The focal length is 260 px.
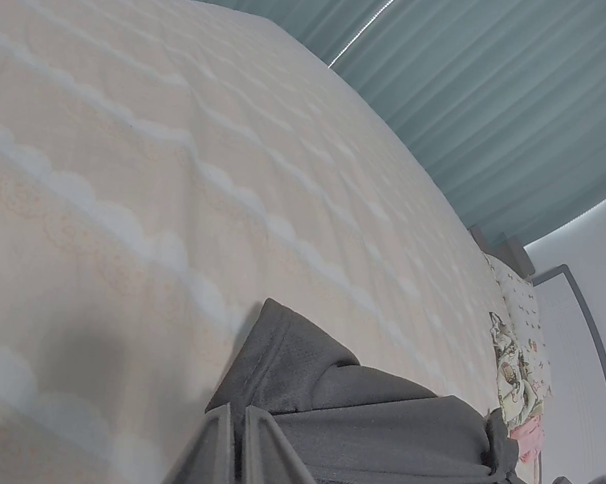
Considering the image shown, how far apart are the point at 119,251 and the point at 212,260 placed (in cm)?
4.7

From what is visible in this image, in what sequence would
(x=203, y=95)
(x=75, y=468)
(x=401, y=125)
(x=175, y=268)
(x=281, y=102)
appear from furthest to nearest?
1. (x=401, y=125)
2. (x=281, y=102)
3. (x=203, y=95)
4. (x=175, y=268)
5. (x=75, y=468)

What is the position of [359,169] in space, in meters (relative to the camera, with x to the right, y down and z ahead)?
(0.085, -0.106, 0.393)

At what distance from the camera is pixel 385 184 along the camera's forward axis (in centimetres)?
46.3

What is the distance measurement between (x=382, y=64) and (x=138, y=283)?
1616 mm

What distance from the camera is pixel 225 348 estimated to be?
10.9 centimetres

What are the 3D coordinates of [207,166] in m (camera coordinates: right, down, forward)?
(-0.061, -0.051, 0.166)

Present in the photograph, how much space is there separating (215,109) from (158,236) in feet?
0.512

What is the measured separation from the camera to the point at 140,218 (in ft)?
0.362

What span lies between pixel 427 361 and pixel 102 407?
29.1cm

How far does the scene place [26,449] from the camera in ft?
0.115

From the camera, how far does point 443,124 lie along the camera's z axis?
56.04 inches

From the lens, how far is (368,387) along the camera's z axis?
0.484 ft

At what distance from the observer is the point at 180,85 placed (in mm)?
203

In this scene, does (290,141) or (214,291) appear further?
(290,141)

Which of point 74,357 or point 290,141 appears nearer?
point 74,357

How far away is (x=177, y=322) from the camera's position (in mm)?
99

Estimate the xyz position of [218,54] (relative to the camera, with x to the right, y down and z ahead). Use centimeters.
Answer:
(-10.0, -26.3, 31.3)

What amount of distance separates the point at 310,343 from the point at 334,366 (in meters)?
0.023

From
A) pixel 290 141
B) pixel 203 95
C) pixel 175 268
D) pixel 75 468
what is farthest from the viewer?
pixel 290 141

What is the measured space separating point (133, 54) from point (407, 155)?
3.380 feet

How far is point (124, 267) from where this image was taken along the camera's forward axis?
9.3cm
